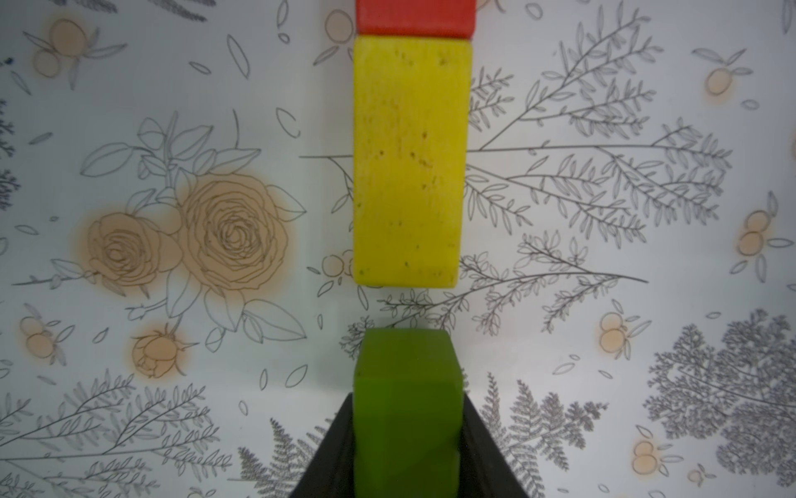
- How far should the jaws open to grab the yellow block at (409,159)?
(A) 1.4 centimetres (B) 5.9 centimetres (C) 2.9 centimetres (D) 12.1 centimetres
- (C) 2.9 centimetres
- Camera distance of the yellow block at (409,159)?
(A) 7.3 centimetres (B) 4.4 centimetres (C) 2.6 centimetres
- (A) 7.3 centimetres
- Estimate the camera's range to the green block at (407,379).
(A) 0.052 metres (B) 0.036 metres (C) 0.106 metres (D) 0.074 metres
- (D) 0.074 metres
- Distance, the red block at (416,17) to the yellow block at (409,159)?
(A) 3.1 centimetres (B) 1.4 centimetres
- (A) 3.1 centimetres
